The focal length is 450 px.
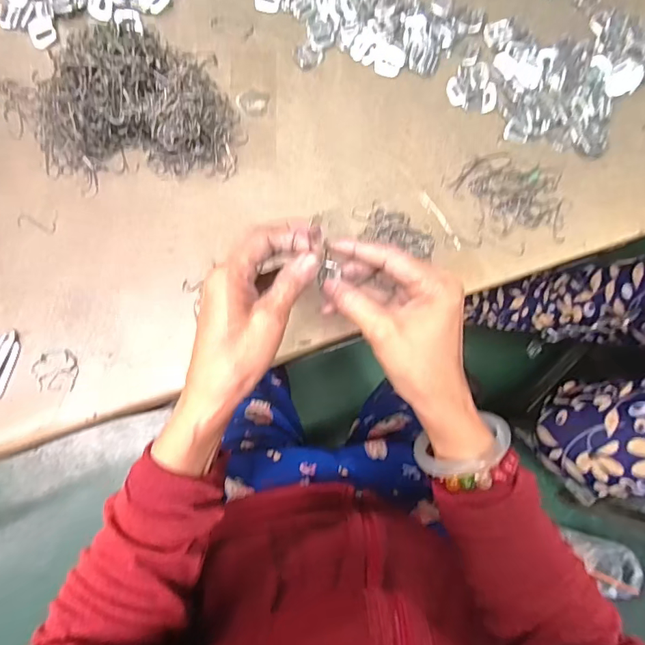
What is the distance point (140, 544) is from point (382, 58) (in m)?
0.489

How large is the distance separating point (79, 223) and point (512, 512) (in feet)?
1.415

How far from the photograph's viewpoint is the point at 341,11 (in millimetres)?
467

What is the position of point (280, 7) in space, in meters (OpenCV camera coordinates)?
(-0.046, -0.338, 0.467)

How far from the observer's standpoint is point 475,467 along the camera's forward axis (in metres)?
0.309

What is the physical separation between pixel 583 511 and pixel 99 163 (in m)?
1.384

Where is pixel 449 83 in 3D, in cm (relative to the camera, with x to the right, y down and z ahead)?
(13.2, -25.1, 47.3)

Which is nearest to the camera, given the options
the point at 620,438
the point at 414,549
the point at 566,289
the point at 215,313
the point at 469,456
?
the point at 215,313

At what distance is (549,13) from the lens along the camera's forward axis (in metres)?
0.499

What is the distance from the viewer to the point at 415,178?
45.6 centimetres

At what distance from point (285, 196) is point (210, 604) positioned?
35.5 cm

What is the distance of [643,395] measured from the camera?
594 millimetres

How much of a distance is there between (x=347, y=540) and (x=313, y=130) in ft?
1.255

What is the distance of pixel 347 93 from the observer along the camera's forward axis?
0.463 meters

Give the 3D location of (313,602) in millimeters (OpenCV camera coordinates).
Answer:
(-8, 198, 325)

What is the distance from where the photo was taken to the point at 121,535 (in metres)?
0.275

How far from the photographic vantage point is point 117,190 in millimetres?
423

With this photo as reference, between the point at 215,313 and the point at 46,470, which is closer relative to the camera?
the point at 215,313

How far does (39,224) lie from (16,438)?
0.201 metres

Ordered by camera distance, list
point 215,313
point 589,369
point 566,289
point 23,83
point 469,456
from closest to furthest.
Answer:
1. point 215,313
2. point 469,456
3. point 23,83
4. point 566,289
5. point 589,369

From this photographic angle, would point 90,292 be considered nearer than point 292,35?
Yes

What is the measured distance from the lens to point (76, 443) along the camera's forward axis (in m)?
1.147

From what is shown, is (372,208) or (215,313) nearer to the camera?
(215,313)
